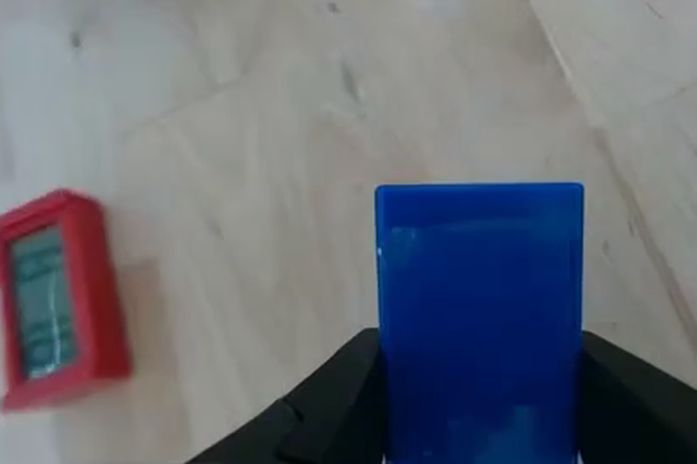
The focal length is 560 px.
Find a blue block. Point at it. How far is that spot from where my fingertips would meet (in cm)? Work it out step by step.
Where the fingertips would meet: pixel (475, 350), depth ≈ 11.0 cm
Blue block: pixel (478, 240), depth ≈ 8.7 cm
Forward = object depth − fingertip depth = 8.7 − 11.0 = -2.3 cm
Right of the fingertips ≈ -0.2 cm
Down from the fingertips ≈ -2.1 cm
Distance = √(forward² + right² + down²) = √((-2.3)² + (-0.2)² + (-2.1)²) = 3.1 cm
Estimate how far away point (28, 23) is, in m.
0.204
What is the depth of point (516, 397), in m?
0.090
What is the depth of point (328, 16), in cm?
17.6
